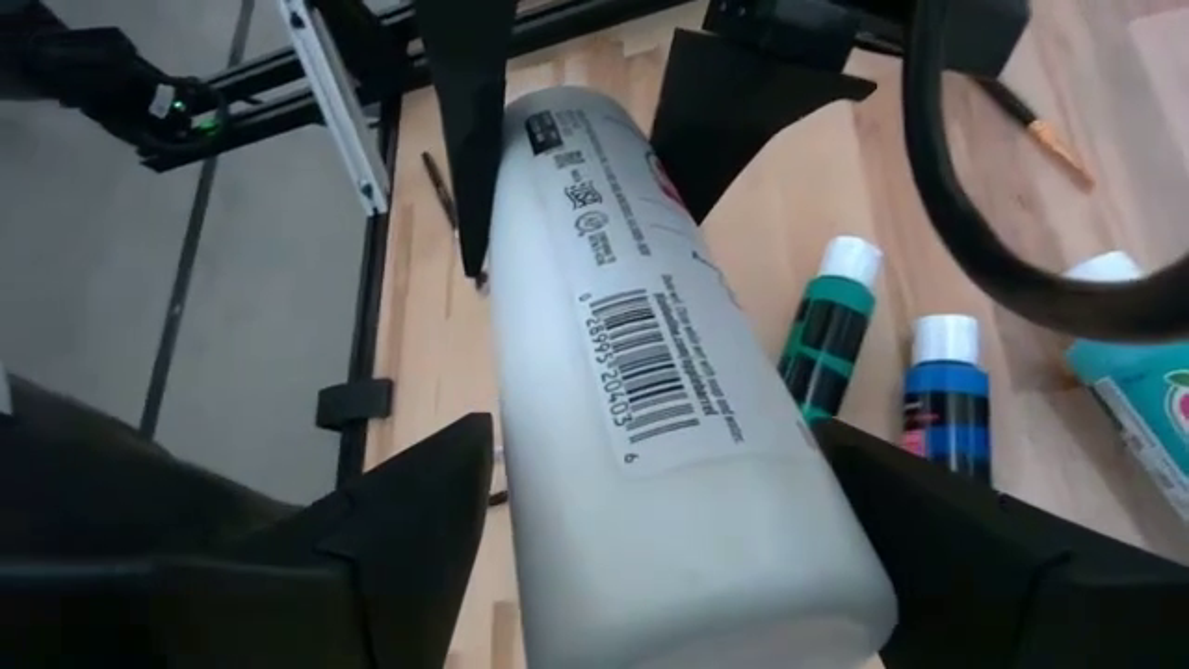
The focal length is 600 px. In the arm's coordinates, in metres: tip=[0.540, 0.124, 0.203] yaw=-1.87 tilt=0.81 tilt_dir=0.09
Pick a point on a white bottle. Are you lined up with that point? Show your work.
White bottle: at (699, 565)
Going straight down, the gripper lands at: (652, 439)
Offset right in the image: about 0.015 m
Offset up in the image: about -0.022 m
Image right, in the arm's axes = (cos(yaw), sin(yaw)) = (cos(-1.87), sin(-1.87)) = (-0.295, -0.956)
Image up, in the arm's axes = (-sin(yaw), cos(yaw)) = (0.956, -0.295)
Move = offset right * image right + offset up * image up = 0.015 * (-0.295, -0.956) + (-0.022) * (0.956, -0.295) = (-0.025, -0.008) m
Target = tip + move = (0.540, 0.124) + (-0.025, -0.008) = (0.515, 0.116) m
Distance to move = sqrt((-0.025)^2 + (-0.008)^2) = 0.026 m
Lined up (within 0.02 m)? 0.026 >= 0.02, so no
